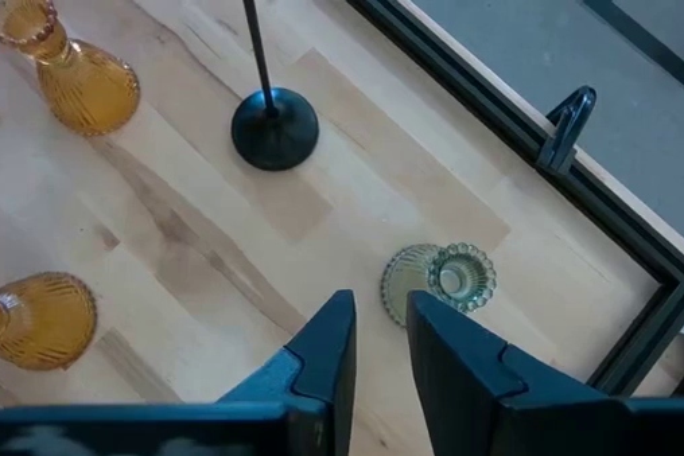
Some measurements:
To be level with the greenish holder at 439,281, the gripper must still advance 5 inches.
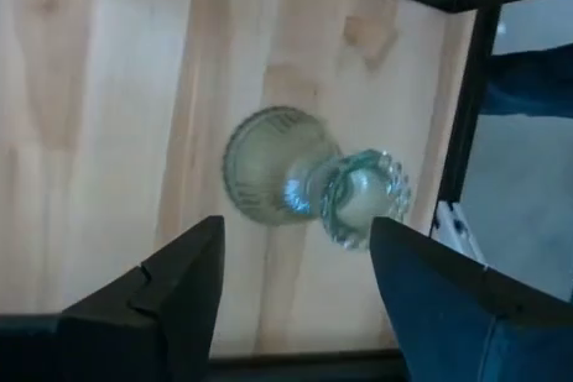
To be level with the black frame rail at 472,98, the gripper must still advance 7 inches.
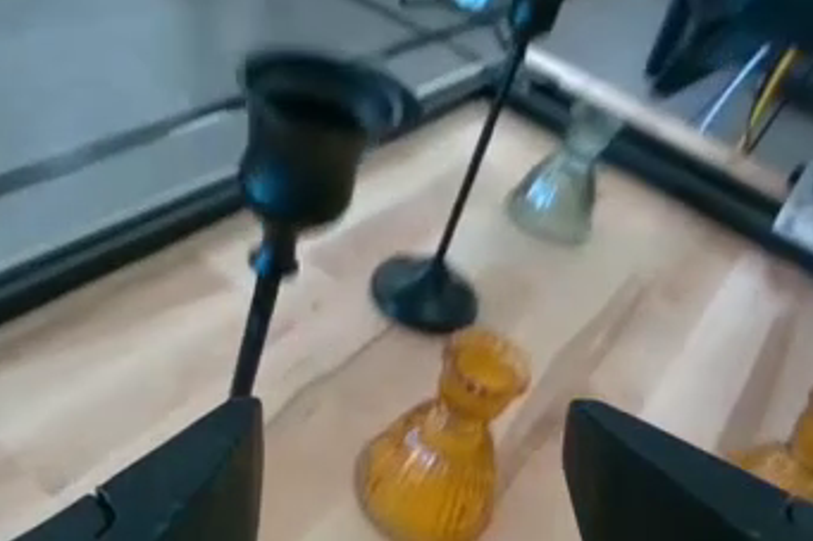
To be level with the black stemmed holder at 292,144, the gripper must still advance 2 inches.
